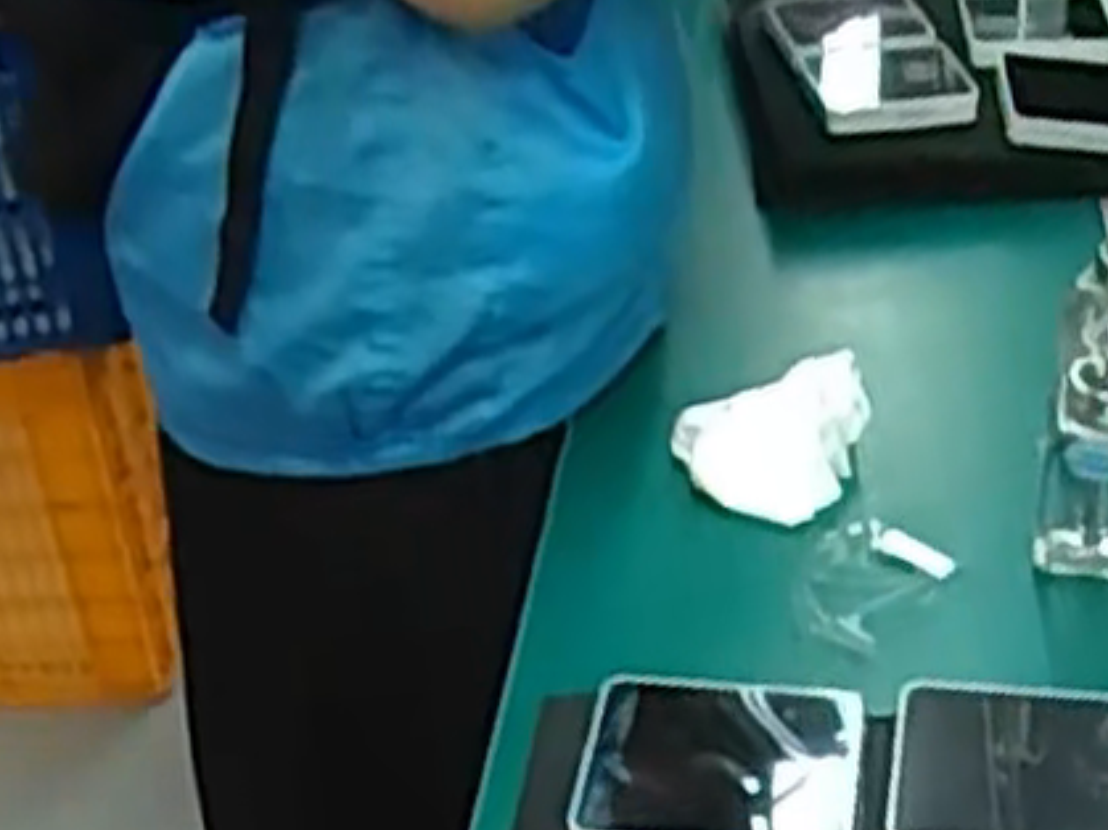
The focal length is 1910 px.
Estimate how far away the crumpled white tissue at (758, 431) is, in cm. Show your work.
Edges: (688, 481), (870, 404)
True span: about 9.8 cm
Apparent span = sqrt((870 - 688)^2 + (481 - 404)^2) = 198 px
Depth = focal length * true span / apparent span = 1910 * 9.8 / 198 = 94.5 cm
